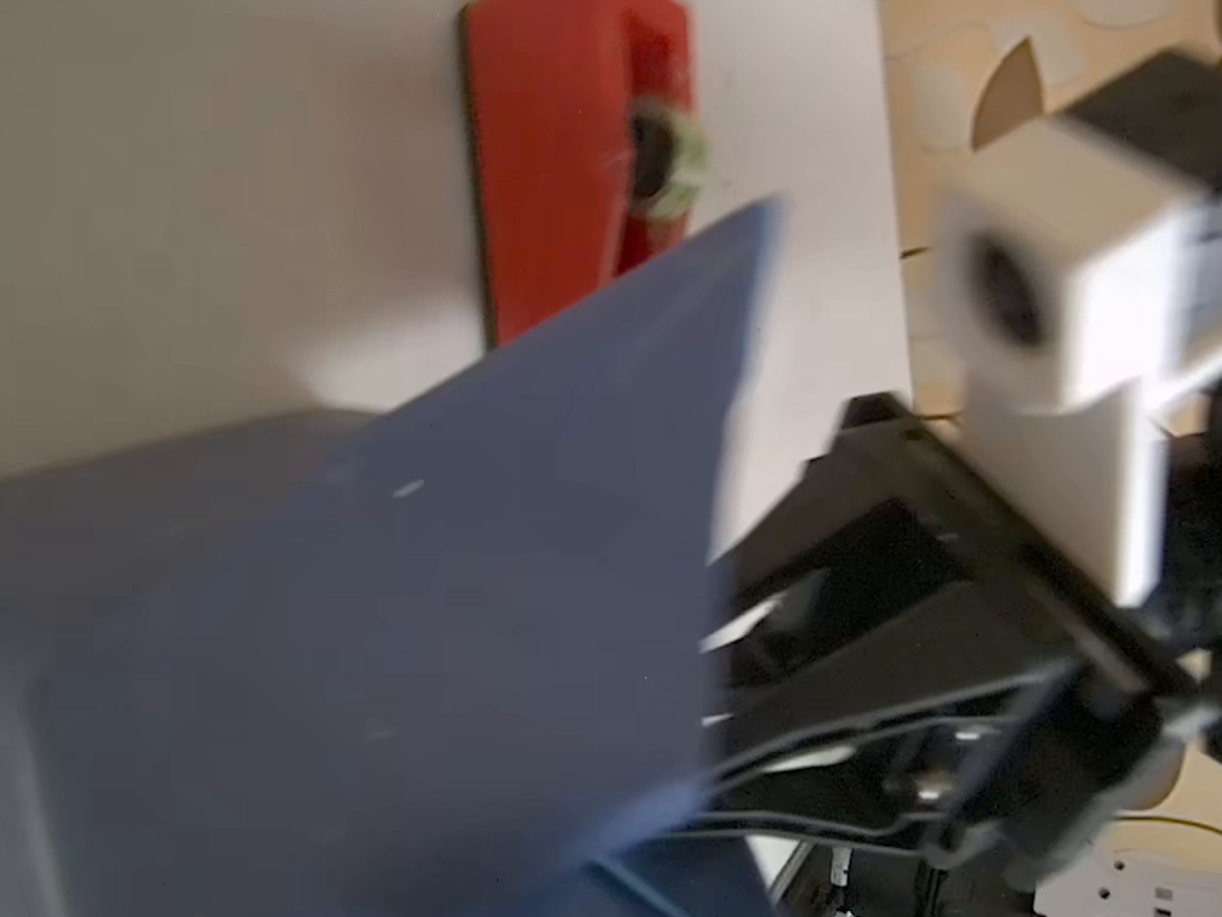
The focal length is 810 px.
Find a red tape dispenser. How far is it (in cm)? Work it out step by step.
Location: (571, 134)
Endpoints: (469, 153), (699, 132)
Size in pixels = sqrt((699 - 469)**2 + (153 - 132)**2) = 231 px
True size ~ 8.3 cm
Distance = focal length * true size / size in pixels = 810 * 8.3 / 231 = 29.1 cm
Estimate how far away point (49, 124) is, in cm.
19.8
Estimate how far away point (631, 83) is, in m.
0.30
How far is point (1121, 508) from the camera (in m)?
0.15
